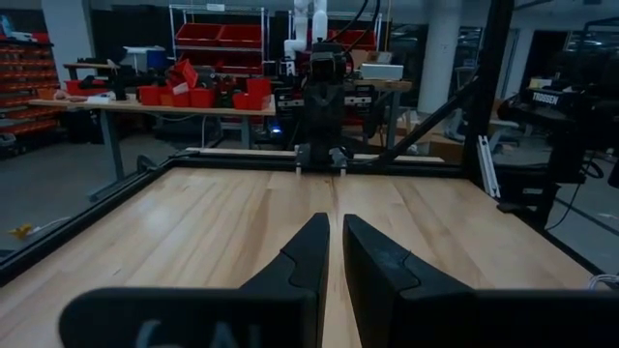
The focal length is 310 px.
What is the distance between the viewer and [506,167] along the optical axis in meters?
0.79

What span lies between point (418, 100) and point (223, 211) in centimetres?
506.9

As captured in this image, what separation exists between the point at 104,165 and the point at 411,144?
394.5 cm

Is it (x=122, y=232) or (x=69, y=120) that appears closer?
(x=122, y=232)

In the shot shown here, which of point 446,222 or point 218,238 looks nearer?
point 218,238

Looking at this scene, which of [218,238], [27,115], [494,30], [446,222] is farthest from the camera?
[27,115]

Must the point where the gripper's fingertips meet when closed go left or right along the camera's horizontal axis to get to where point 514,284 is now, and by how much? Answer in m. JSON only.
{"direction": "right", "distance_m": 0.246}

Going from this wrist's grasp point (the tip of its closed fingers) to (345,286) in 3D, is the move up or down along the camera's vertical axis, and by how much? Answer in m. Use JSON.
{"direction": "down", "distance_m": 0.112}

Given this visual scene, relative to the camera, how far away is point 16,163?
362.3 cm

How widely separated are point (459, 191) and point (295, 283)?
0.72 metres

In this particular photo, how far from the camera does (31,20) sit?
4515mm

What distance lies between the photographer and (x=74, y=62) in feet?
15.84

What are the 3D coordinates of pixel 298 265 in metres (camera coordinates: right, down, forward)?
(-0.003, 0.019, 0.068)

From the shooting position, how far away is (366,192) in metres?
0.67

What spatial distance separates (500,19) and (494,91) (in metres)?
0.15

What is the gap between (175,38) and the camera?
458.3 cm

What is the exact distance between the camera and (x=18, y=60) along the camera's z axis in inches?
164.27

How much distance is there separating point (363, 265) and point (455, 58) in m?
5.66

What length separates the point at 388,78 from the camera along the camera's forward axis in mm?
2398

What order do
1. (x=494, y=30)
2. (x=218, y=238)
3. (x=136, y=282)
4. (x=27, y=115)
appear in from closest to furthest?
(x=136, y=282)
(x=218, y=238)
(x=494, y=30)
(x=27, y=115)

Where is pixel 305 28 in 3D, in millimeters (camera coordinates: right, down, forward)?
(-47, -1071, 2242)

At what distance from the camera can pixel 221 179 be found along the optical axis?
2.358 ft

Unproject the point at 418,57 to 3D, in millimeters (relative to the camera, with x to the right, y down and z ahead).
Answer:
(1680, -1891, 4911)

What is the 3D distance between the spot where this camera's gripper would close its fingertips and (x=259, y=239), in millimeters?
386

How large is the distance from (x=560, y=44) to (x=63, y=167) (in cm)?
711.5

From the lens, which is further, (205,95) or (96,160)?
(96,160)

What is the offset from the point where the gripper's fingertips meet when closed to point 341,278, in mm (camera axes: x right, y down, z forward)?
(27, 107, 280)
